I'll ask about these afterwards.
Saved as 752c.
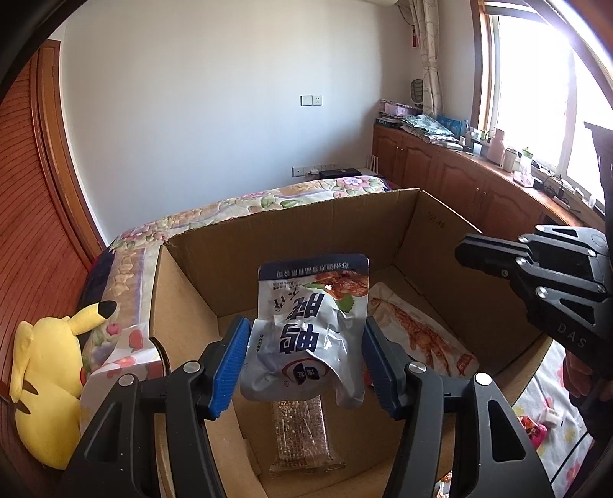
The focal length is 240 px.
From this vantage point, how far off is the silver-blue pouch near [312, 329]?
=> By my estimate, the silver-blue pouch near [312, 329] is 0.122 m from the camera.
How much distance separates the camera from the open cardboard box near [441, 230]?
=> Along the camera's viewing axis, the open cardboard box near [441, 230] is 0.238 m out.
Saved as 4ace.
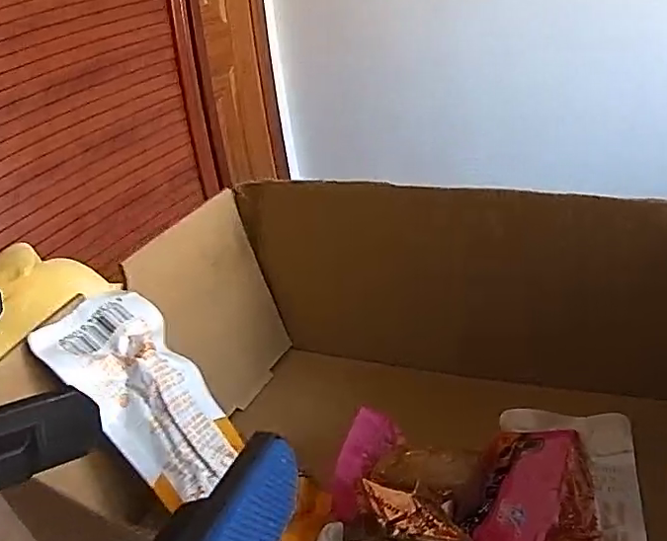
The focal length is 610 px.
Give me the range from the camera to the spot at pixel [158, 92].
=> Seen from the camera, the spot at pixel [158, 92] lies at a depth of 0.915 m.
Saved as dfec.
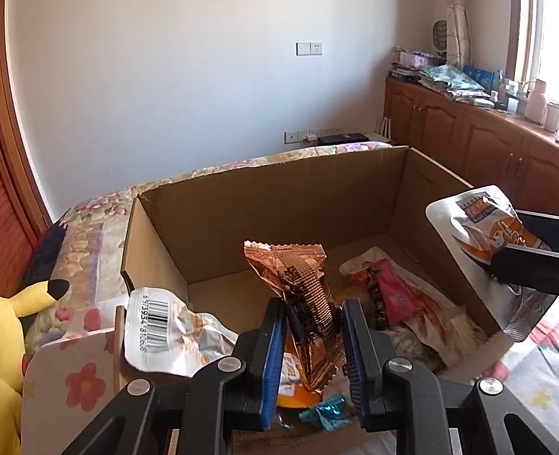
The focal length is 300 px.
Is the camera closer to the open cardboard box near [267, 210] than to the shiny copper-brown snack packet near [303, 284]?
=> No
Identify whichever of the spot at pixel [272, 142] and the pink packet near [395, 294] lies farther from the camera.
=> Ranking the spot at pixel [272, 142] and the pink packet near [395, 294] by depth, the farther comes out as the spot at pixel [272, 142].
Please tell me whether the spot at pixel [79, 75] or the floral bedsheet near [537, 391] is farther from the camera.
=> Comparing the spot at pixel [79, 75] with the floral bedsheet near [537, 391], the object at greater depth is the spot at pixel [79, 75].
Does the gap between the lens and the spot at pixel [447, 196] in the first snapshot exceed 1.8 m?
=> No
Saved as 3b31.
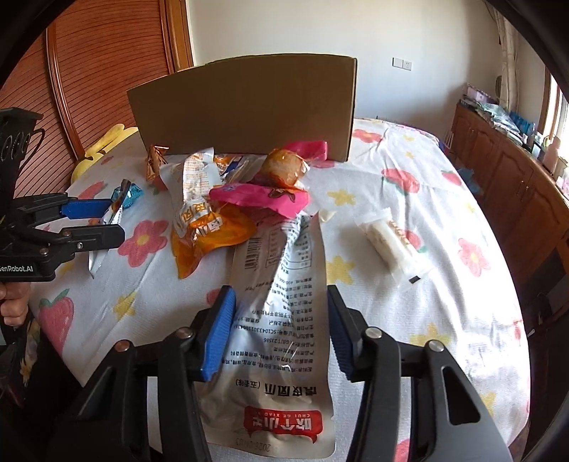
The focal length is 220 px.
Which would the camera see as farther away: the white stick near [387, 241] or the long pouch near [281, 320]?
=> Seen from the camera, of the white stick near [387, 241] and the long pouch near [281, 320] the further one is the white stick.
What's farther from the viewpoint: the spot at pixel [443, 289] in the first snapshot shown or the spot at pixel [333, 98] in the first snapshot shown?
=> Depth comparison of the spot at pixel [443, 289] in the first snapshot shown and the spot at pixel [333, 98] in the first snapshot shown: the farther is the spot at pixel [333, 98] in the first snapshot shown.
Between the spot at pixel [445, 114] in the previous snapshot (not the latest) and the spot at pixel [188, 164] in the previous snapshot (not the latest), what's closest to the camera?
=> Between the spot at pixel [445, 114] in the previous snapshot (not the latest) and the spot at pixel [188, 164] in the previous snapshot (not the latest), the lens is nearest to the spot at pixel [445, 114] in the previous snapshot (not the latest).
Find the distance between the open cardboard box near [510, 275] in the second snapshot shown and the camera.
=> Seen from the camera, the open cardboard box near [510, 275] in the second snapshot shown lies at a depth of 0.257 m.
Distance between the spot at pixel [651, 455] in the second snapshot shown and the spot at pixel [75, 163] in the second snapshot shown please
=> distance from the spot at pixel [651, 455] in the second snapshot shown to the spot at pixel [75, 163] in the second snapshot shown is roughly 0.801 m
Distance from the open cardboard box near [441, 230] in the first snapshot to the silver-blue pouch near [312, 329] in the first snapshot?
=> distance from the silver-blue pouch near [312, 329] in the first snapshot to the open cardboard box near [441, 230] in the first snapshot is roughly 0.201 m
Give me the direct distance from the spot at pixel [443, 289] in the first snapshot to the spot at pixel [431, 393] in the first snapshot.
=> A straight line from the spot at pixel [443, 289] in the first snapshot to the spot at pixel [431, 393] in the first snapshot would be 0.226 m long.
